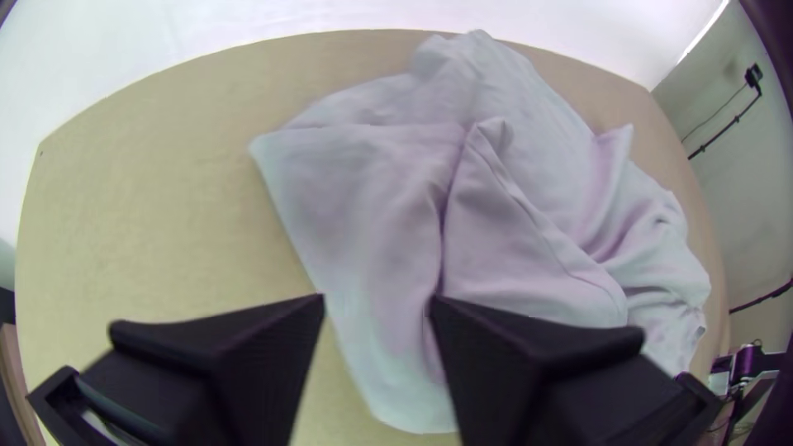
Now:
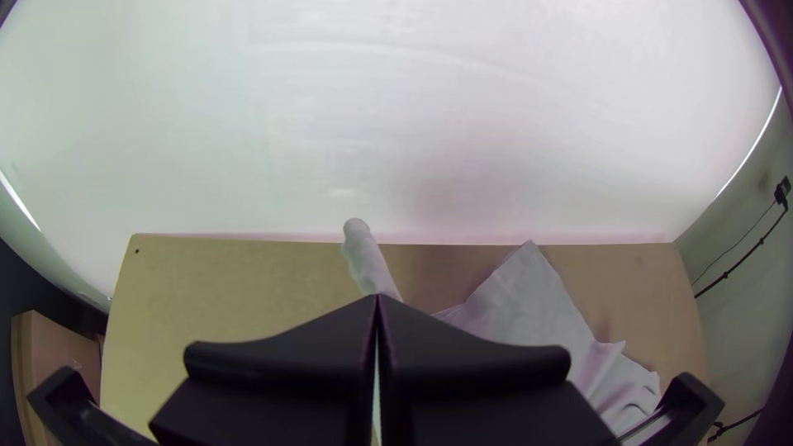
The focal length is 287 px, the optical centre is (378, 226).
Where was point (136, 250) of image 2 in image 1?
[41, 153]
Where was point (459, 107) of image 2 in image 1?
out of view
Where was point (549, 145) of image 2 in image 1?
out of view
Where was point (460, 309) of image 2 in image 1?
[404, 76]
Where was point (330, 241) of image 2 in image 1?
[229, 47]
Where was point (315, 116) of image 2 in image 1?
out of view
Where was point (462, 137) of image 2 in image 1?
out of view
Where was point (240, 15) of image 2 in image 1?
out of view
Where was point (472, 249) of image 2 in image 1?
[407, 29]
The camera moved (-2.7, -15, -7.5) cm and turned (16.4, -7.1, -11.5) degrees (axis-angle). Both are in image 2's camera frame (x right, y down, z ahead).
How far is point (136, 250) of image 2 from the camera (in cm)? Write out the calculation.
Match in image 1: (41, 153)
Lens distortion: too large to triangulate
Depth ≈ 28.7 cm
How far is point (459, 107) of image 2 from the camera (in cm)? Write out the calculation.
Match in image 1: out of view, so can't triangulate
Depth ≈ 23.4 cm
